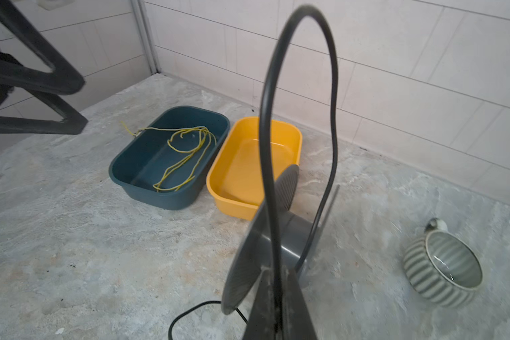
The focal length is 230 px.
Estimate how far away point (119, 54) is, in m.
0.714
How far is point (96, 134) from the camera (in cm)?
55.9
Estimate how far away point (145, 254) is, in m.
0.379
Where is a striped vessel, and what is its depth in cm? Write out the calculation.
Location: (456, 268)
Edge pixels: (418, 292), (466, 244)
Size in pixels = √((466 − 418)² + (292 − 244)²) = 68 px
Physical size ≈ 10.8 cm
Depth = focal length × physical size ÷ size in pixels = 230 × 10.8 ÷ 68 = 36.5 cm
